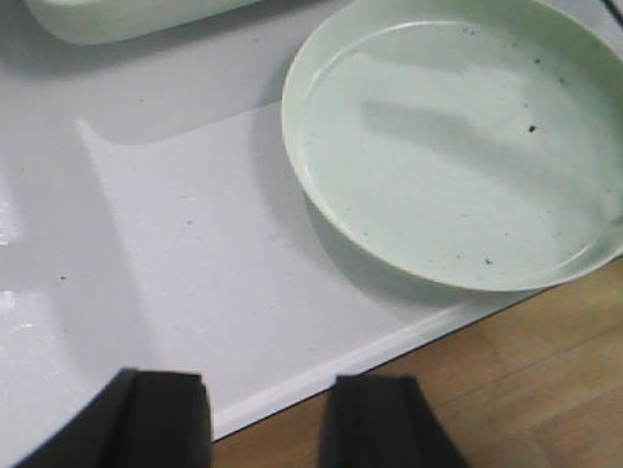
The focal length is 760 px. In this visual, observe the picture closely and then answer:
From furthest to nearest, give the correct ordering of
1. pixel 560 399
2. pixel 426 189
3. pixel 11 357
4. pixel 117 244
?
pixel 560 399
pixel 426 189
pixel 117 244
pixel 11 357

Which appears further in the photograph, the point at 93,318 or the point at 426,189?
the point at 426,189

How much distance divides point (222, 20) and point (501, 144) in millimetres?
164

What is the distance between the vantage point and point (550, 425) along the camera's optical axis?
44.19 inches

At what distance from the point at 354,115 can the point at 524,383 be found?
0.865 m

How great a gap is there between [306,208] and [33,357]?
14.1cm

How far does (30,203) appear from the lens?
35.3 cm

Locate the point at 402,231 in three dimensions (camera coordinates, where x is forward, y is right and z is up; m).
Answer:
(0.356, 0.042, 0.001)

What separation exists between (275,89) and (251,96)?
0.043ft

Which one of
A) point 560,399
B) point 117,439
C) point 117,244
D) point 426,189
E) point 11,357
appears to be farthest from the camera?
point 560,399

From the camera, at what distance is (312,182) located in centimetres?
36.3

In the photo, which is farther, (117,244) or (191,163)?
(191,163)

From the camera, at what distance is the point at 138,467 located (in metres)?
0.089

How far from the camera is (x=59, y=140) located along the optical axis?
37.2 cm

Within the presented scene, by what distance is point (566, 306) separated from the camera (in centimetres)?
121.9

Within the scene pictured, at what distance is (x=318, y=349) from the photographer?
1.083 feet

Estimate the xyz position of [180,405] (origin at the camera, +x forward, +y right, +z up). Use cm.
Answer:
(10.3, -1.8, -2.3)

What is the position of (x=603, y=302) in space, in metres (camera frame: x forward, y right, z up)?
(1.226, 0.458, -0.109)

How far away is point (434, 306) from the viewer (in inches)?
13.57

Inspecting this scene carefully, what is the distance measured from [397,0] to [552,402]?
87.3cm

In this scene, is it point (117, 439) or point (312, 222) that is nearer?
point (117, 439)

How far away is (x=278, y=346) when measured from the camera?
0.329 meters

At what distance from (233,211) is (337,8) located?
14.4 centimetres
